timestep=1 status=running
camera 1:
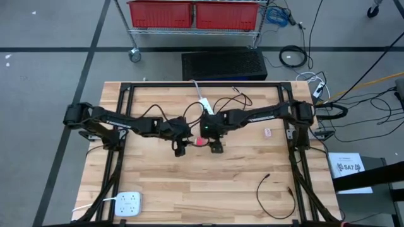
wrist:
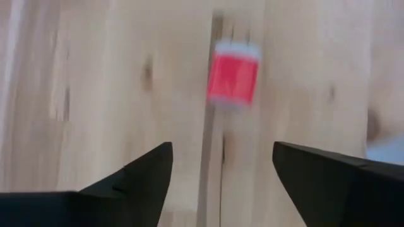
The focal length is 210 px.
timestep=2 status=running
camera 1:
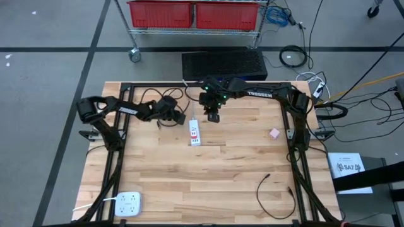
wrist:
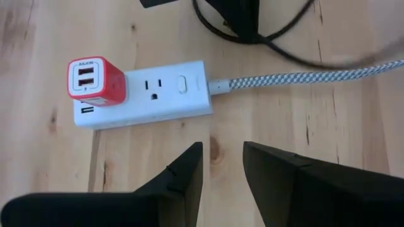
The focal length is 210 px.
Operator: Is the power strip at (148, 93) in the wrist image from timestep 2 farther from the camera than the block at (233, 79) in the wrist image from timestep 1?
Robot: yes
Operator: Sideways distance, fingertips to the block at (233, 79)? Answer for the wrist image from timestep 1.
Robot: right: 1.0 cm
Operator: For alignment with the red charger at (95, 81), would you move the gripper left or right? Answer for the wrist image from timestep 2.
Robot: left
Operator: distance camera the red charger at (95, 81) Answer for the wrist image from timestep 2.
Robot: 15.2 cm
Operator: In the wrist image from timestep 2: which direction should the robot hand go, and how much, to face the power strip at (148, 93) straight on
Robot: left: 6.1 cm, up: 0.8 cm
